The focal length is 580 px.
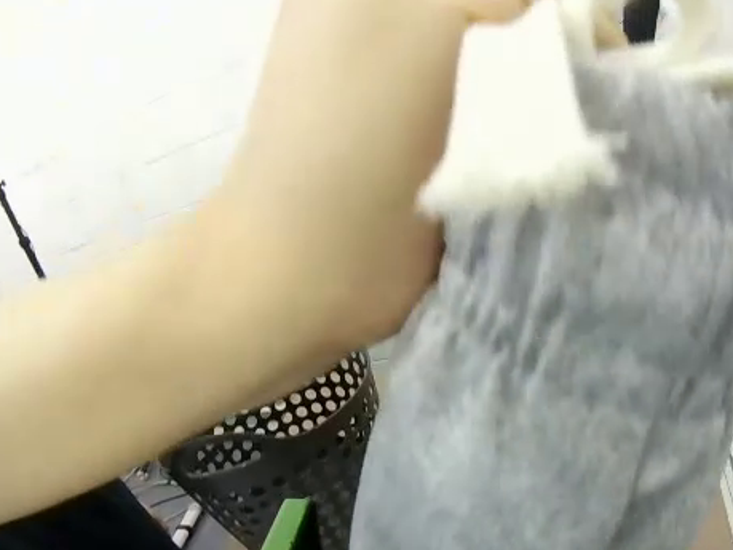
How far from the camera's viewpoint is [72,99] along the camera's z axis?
1.890 metres

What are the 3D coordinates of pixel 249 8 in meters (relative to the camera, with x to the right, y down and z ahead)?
(-0.358, -0.825, 1.634)

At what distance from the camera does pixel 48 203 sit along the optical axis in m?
2.113

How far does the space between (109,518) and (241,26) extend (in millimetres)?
1521

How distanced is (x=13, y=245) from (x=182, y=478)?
229.7 centimetres

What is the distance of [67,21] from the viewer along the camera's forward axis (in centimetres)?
175.3

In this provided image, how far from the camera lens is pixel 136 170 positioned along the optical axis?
6.433 feet

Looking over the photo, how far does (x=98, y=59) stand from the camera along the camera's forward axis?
1.801 meters

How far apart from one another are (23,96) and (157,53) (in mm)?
665

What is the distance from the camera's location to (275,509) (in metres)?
0.498

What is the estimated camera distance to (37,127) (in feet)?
6.451

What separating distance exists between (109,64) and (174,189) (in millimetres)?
517

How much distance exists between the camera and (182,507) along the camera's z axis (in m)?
2.116

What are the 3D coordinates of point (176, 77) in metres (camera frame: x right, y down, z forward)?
(-0.629, -0.664, 1.780)

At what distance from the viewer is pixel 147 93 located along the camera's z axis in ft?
5.976

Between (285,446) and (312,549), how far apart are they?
36.4 cm

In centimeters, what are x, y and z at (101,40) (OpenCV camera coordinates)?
(-92.2, -83.3, 176.5)
